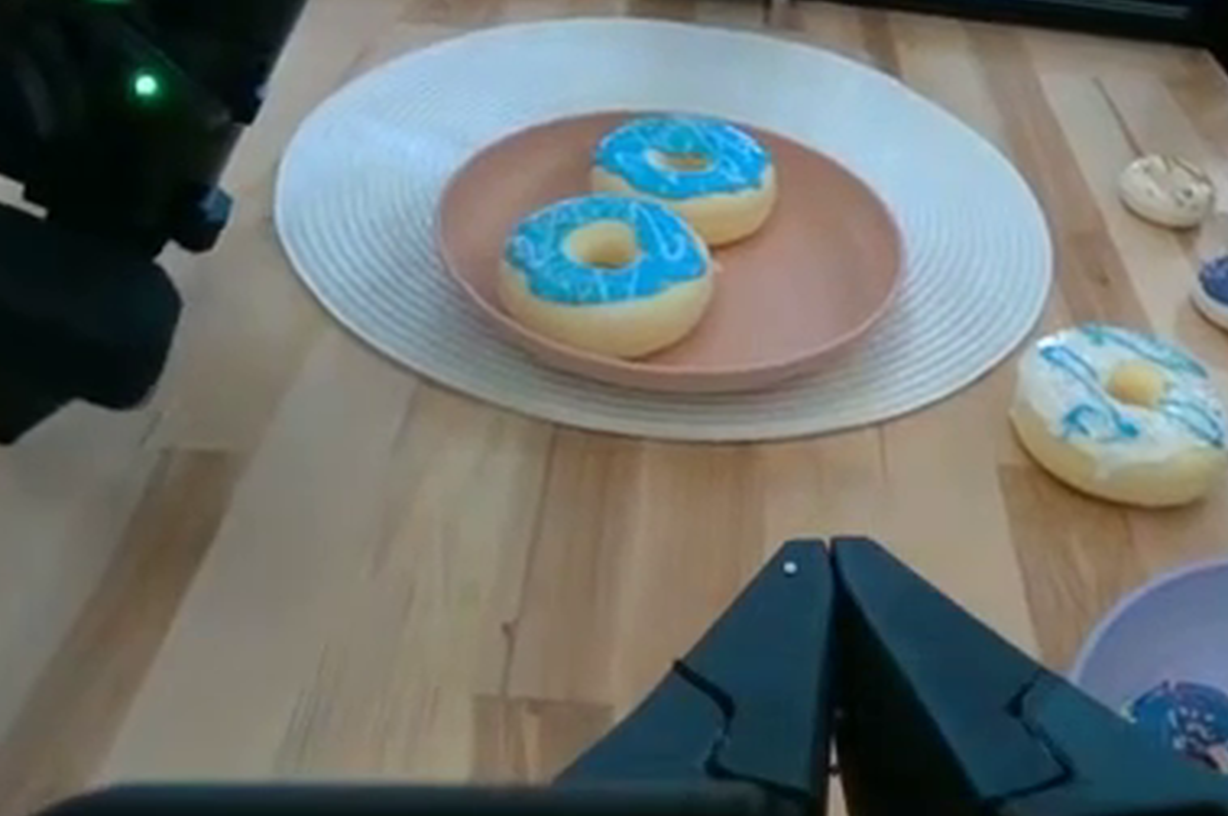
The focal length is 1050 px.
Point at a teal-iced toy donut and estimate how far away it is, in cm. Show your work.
Pixel: (678, 160)
Edges: (610, 134), (770, 206)
Apparent span = sqrt((770 - 610)^2 + (206 - 134)^2) = 175 px
Real span: about 8.1 cm
Distance from the camera = focal length * real span / apparent span = 1050 * 8.1 / 175 = 48.6 cm
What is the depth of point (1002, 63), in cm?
68.4
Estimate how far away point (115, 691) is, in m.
0.285
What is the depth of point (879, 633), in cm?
8.2
